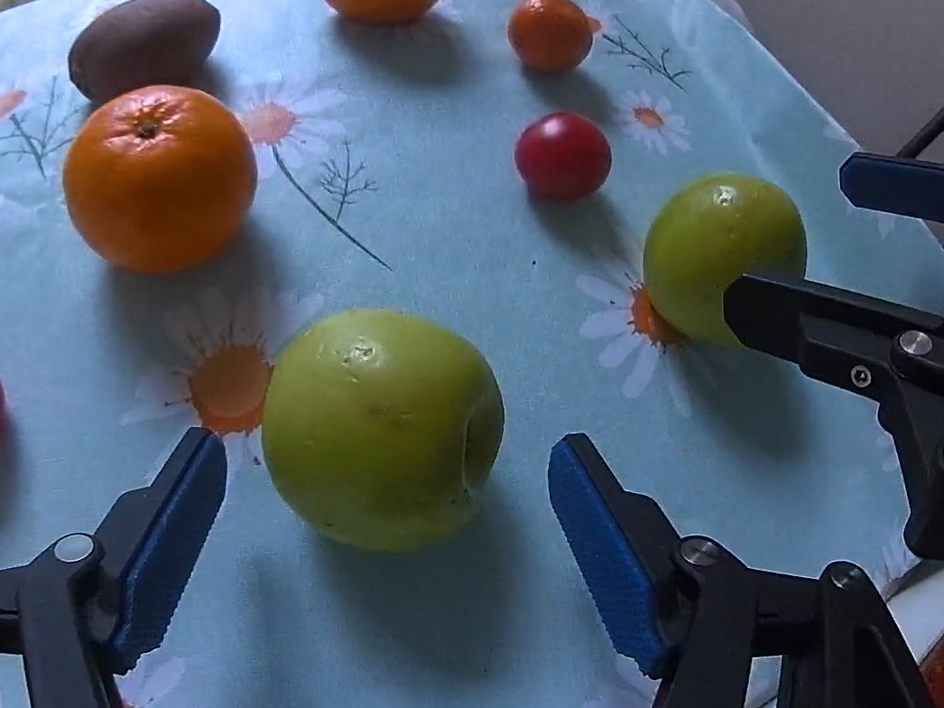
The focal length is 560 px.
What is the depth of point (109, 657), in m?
0.056
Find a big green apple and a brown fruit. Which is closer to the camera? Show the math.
Big green apple: at (381, 429), depth ≈ 9.7 cm
Brown fruit: at (143, 45), depth ≈ 18.0 cm
Comparison: 9.7 < 18.0
Answer: big green apple
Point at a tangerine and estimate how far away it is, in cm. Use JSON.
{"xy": [550, 32], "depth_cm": 20.6}
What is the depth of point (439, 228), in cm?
18.0
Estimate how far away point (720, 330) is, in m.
0.144
